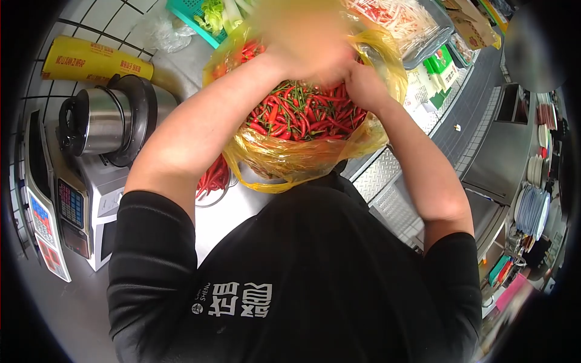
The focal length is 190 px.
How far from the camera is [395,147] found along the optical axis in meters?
0.28

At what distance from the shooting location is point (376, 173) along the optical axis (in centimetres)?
125.3

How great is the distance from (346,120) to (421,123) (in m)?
1.21

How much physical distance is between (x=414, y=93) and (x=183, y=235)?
0.99 meters

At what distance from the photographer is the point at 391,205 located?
53.02 inches

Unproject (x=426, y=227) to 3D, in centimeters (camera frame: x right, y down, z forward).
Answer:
(22.7, 8.0, 24.2)

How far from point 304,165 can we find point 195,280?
0.874 ft

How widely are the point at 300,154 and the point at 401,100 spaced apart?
0.24 m

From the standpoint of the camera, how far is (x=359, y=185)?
1.26 metres

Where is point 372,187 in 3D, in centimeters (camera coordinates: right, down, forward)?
(59.7, 6.1, 127.6)

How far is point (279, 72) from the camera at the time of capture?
9.80 inches

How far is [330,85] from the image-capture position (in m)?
0.34

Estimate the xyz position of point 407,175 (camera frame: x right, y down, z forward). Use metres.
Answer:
(0.199, -0.007, 0.272)

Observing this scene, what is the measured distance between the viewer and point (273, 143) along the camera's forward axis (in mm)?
339

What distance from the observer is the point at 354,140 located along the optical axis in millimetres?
328

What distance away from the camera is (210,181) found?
406 mm
